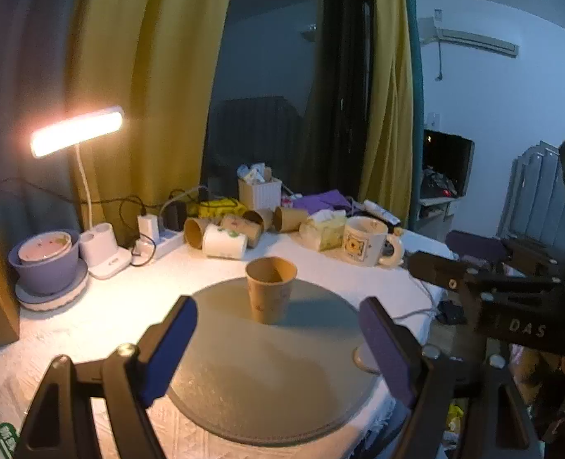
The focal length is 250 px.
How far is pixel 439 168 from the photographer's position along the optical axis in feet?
5.382

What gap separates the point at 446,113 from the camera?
5.416 feet

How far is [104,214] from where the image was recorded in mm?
452

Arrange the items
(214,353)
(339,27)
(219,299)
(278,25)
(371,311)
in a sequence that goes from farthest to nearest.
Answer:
(339,27) → (278,25) → (219,299) → (214,353) → (371,311)

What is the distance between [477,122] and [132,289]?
2409 millimetres

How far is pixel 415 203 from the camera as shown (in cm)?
121.3

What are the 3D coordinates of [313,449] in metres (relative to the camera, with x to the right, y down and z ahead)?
(0.033, 0.220, 0.181)

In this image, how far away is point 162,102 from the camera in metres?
0.449

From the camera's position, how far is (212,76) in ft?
1.614

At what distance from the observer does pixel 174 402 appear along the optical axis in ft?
0.696

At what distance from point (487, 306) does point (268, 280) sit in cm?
31.9

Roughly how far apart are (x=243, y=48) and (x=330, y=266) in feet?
2.783

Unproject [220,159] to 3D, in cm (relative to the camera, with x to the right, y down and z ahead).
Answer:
(-20.9, -23.9, 81.6)

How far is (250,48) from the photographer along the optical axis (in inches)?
31.75

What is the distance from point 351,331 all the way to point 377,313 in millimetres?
280

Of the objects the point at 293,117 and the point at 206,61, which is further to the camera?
the point at 293,117

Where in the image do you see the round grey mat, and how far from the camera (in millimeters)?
[236,381], 255 millimeters

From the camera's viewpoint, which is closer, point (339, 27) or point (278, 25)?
point (278, 25)
